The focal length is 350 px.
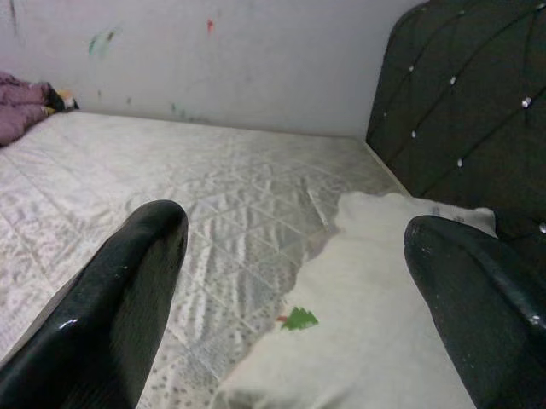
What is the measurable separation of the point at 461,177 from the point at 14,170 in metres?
1.128

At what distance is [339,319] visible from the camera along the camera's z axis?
0.410 metres

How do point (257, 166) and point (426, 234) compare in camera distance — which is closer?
point (426, 234)

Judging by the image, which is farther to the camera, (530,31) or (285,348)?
(530,31)

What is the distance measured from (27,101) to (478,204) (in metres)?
1.475

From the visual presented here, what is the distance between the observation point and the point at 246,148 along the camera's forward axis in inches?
49.79

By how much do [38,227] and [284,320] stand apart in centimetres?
58.1

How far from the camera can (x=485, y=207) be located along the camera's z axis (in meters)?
0.744

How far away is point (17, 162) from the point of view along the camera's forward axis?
95.7cm

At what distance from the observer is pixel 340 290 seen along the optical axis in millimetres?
451

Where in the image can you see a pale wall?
(222, 60)

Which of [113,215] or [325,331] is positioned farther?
[113,215]

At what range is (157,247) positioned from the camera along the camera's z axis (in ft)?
0.258

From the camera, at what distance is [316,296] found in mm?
454

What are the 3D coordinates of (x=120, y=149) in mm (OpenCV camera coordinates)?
(-504, -179, 1120)

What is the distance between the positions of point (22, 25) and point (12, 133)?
495 mm

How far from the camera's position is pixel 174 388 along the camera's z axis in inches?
17.78

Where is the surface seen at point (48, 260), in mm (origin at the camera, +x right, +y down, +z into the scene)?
(-416, 100, 631)
